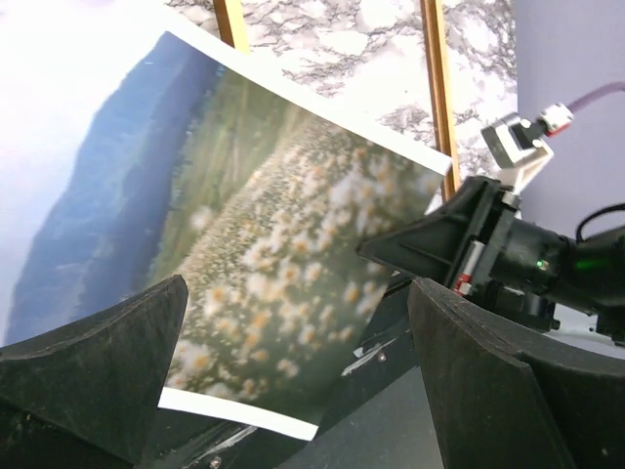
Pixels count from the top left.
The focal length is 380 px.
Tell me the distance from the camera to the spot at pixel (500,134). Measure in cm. around 31.0 cm
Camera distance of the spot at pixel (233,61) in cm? around 32.7 cm
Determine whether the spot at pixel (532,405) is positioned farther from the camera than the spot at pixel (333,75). no
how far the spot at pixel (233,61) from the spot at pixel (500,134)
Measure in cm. around 23.2 cm
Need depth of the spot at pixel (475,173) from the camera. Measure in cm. around 63.4 cm
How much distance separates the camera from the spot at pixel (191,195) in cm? around 31.8 cm
